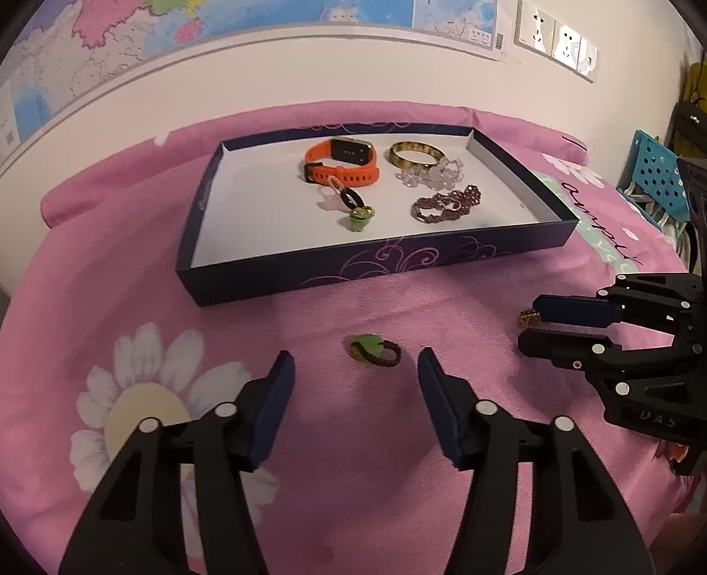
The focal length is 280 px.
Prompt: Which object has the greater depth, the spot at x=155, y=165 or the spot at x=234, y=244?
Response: the spot at x=155, y=165

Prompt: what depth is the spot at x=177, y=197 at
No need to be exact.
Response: 22 centimetres

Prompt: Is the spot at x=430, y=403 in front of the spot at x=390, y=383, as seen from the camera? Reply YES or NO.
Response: YES

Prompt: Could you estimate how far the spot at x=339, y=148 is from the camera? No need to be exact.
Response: 25 centimetres

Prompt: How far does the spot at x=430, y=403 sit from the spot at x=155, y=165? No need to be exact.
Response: 38 centimetres

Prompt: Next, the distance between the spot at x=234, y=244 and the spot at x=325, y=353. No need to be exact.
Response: 10 centimetres

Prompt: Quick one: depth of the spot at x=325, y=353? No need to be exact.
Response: 13 centimetres

